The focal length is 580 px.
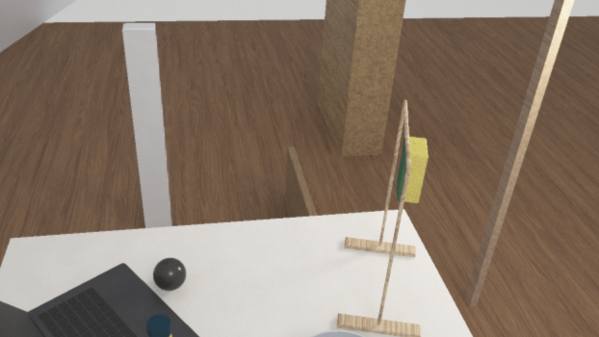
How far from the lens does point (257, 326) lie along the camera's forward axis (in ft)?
3.65

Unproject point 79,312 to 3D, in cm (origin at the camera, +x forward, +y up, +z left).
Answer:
(110.0, -27.4, 42.0)

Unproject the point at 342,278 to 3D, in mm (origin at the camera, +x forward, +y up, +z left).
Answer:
(1232, -235, -91)

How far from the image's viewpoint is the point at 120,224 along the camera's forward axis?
269.8 centimetres

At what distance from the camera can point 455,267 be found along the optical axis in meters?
2.59

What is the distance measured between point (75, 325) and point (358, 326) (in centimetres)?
53.2

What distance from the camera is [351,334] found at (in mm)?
994

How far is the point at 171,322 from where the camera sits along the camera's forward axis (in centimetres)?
109.5

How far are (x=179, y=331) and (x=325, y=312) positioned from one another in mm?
287

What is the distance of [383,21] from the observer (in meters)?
2.87

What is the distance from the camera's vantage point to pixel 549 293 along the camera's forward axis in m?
2.49

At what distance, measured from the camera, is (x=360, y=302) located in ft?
3.87

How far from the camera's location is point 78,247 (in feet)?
4.15

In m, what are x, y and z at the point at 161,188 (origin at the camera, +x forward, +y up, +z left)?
(2.561, -0.088, 0.616)
